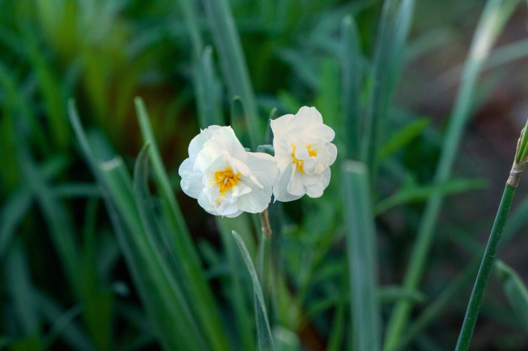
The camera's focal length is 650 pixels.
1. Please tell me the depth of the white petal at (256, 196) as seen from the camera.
Looks like 11.8 in.
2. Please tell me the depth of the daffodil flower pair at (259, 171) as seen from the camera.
Looks like 11.7 in.
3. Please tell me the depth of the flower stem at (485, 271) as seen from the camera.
Looks like 13.4 in.
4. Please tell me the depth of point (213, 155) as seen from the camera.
Looks like 11.6 in.
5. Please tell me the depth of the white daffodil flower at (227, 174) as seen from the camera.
Looks like 11.8 in.
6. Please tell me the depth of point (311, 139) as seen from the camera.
Looks like 12.2 in.
